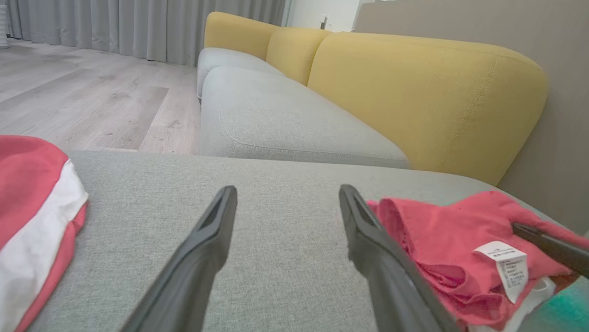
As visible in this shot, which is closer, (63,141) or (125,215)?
(125,215)

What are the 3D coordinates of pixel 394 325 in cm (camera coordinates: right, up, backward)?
(2.4, -3.9, -6.1)

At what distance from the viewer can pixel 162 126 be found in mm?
1365

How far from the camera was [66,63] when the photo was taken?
2114 millimetres

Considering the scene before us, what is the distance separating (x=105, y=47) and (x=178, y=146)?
8.987ft

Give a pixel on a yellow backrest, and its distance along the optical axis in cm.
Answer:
(413, 91), 83.7 cm

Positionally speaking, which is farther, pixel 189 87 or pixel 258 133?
pixel 189 87

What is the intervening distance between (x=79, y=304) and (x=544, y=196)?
1.059m

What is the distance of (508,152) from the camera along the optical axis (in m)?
0.771

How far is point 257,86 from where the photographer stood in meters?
0.979

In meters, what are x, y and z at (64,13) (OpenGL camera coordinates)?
(-2.523, 1.684, -2.669)

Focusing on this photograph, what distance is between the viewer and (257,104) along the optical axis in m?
0.766

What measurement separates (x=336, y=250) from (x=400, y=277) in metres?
0.182

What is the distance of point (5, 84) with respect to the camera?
4.610ft

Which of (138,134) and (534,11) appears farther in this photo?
(138,134)

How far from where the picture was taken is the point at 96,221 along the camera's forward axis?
0.683 ft

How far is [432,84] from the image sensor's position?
77.4 cm

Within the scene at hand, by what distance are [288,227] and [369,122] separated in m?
0.850
